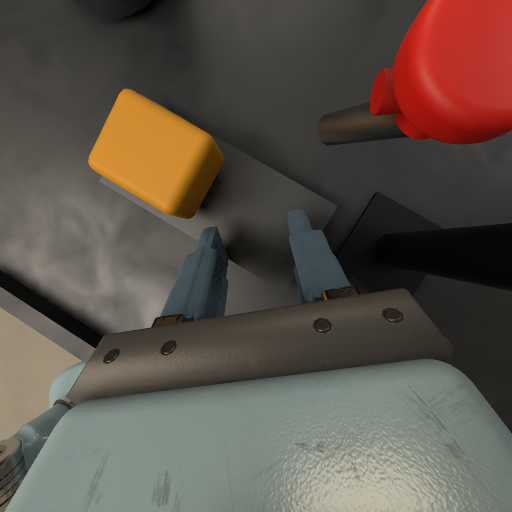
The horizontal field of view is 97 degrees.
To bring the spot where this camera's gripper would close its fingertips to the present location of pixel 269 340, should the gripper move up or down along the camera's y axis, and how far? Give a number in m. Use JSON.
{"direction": "down", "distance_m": 0.035}

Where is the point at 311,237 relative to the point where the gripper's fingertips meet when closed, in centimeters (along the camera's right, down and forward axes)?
(2.7, 0.4, -4.2)

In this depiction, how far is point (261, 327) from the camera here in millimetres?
63

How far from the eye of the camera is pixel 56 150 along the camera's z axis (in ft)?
0.614

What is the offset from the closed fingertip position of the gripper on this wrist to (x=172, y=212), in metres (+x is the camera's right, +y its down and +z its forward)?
(-0.046, -0.011, -0.027)

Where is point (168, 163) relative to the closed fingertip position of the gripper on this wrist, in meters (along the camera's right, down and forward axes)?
(-0.047, -0.036, -0.032)

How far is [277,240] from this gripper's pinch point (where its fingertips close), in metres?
0.017

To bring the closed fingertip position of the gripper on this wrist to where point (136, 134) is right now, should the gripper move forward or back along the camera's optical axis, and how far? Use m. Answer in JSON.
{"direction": "back", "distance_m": 0.031}

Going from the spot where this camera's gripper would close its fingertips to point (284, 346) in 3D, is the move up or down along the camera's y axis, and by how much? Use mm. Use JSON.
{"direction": "down", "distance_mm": 36}

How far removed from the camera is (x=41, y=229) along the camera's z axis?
19.2 centimetres

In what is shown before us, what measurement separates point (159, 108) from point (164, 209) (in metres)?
0.053

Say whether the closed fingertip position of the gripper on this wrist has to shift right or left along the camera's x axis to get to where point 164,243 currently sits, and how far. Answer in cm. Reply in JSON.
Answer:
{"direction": "left", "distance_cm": 7.4}

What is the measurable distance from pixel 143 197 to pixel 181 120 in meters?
0.046

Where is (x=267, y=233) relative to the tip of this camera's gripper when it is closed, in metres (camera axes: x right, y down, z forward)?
(0.008, -0.003, 0.007)

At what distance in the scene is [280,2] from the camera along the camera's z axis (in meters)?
0.164

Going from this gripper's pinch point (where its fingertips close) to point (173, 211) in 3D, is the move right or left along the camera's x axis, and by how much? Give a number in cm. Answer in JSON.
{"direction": "left", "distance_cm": 4.6}

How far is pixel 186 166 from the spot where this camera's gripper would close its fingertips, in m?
0.060

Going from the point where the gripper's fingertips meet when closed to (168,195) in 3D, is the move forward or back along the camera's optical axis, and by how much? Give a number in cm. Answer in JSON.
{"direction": "back", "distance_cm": 3.1}

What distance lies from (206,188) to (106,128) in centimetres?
6.0

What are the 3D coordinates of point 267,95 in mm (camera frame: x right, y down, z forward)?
(9, -120, 169)
